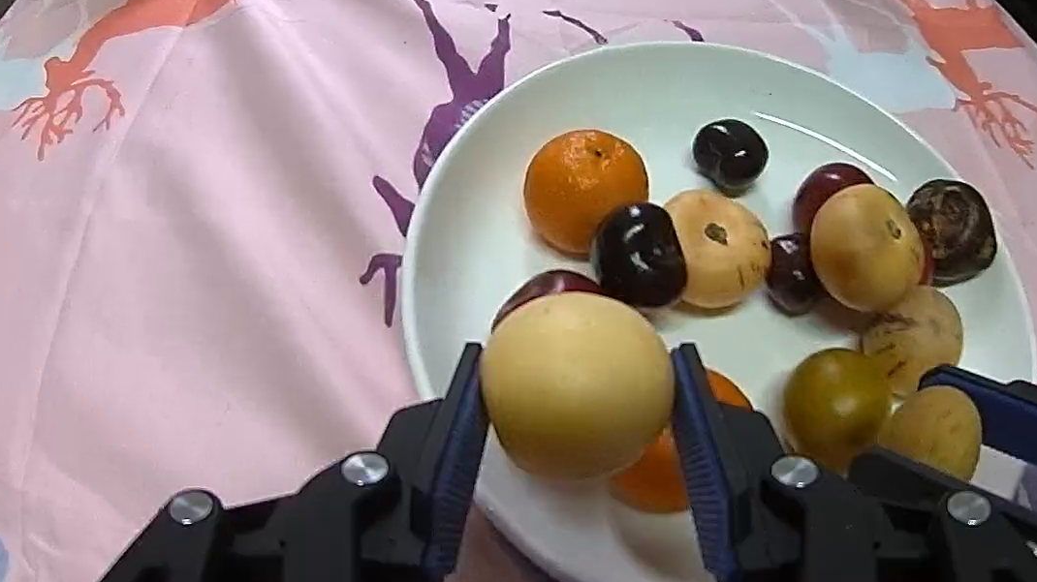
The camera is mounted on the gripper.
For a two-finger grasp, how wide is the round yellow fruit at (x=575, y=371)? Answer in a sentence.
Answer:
To fit around the round yellow fruit at (x=575, y=371), the fingers should spread 3.5 centimetres.
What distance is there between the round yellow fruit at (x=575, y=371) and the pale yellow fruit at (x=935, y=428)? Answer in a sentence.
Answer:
Taking depth into account, the round yellow fruit at (x=575, y=371) and the pale yellow fruit at (x=935, y=428) are 8.5 centimetres apart.
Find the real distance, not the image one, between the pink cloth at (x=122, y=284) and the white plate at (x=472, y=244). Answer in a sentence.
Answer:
The 3D distance between the pink cloth at (x=122, y=284) and the white plate at (x=472, y=244) comes to 15.6 centimetres.
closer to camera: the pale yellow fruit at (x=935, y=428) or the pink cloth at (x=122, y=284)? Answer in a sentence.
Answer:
Between the pink cloth at (x=122, y=284) and the pale yellow fruit at (x=935, y=428), the nearer to the camera turns out to be the pale yellow fruit.
